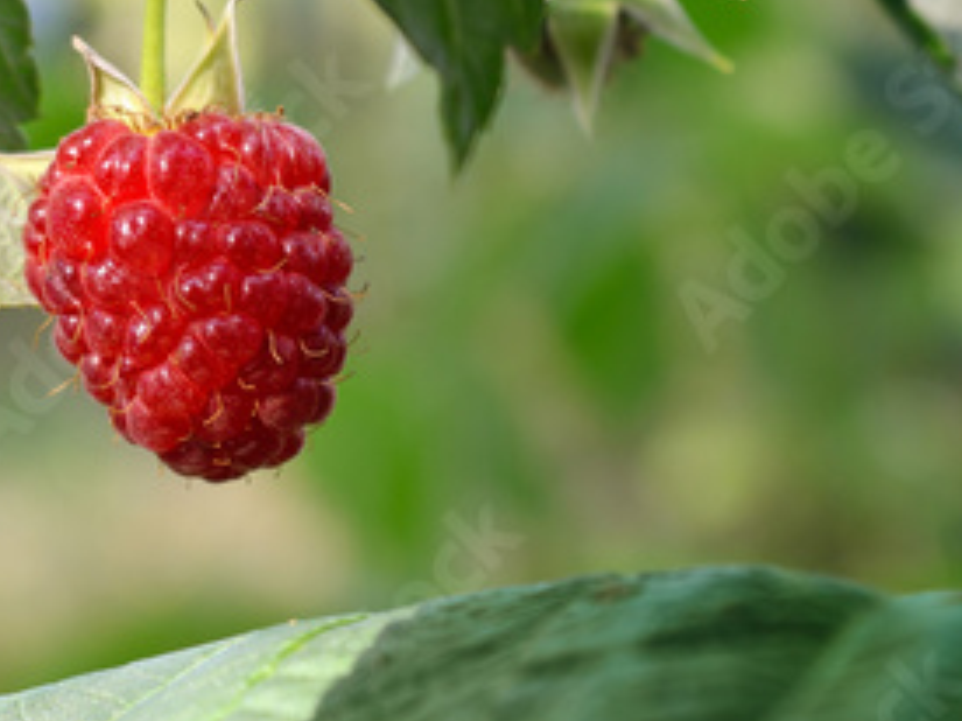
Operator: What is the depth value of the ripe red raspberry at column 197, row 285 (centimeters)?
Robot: 18cm
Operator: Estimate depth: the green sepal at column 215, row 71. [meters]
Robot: 0.18m
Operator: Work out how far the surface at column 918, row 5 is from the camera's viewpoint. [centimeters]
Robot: 18cm
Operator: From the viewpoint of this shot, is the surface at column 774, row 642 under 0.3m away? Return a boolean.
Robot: True
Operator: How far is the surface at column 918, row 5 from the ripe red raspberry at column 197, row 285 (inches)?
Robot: 2in
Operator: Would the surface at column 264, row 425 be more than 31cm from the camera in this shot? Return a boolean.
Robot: False
